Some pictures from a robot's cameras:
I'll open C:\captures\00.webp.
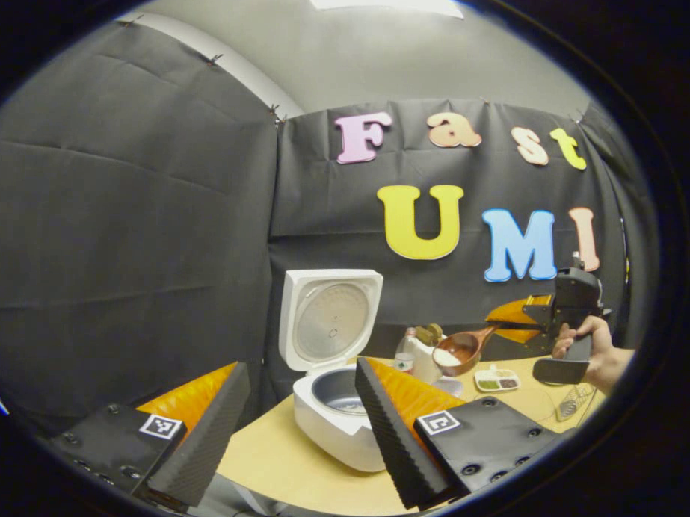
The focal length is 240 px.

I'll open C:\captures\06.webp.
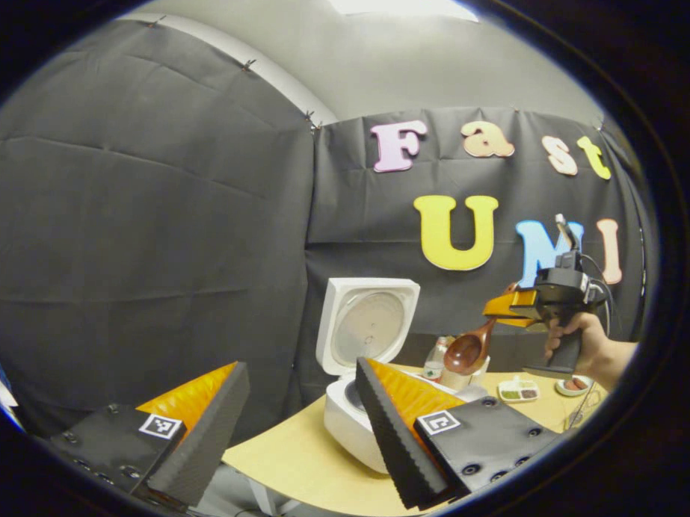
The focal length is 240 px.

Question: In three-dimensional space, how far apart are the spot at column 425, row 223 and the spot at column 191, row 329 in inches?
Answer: Looks like 39 inches.

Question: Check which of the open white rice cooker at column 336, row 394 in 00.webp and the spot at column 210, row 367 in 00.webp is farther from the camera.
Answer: The spot at column 210, row 367 in 00.webp lies farther out.

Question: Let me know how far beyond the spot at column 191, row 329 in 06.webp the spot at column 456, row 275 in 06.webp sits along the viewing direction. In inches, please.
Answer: It's 12 inches farther away.

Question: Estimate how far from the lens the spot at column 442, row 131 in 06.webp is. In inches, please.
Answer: Depth: 39 inches.

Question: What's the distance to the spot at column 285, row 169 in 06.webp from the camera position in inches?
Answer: Close to 42 inches.

